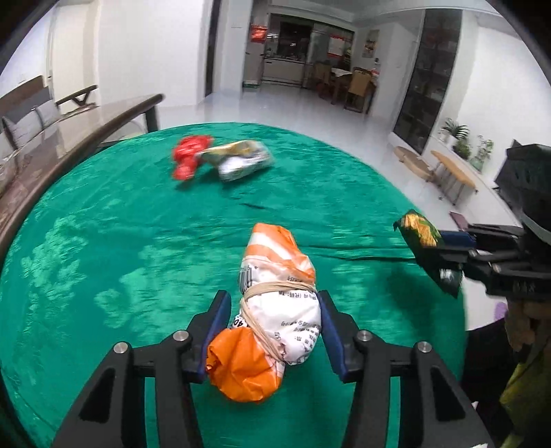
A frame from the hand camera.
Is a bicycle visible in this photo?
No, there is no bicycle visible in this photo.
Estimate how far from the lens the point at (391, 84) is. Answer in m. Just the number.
2.66
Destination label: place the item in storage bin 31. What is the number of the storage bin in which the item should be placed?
Bin 31
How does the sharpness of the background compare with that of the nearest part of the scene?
The background appears softer and less sharply focused than the nearest part of the scene.
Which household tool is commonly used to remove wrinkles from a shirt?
A clothes iron
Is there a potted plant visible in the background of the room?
Yes, greenery is visible in the background on the right side of the room.
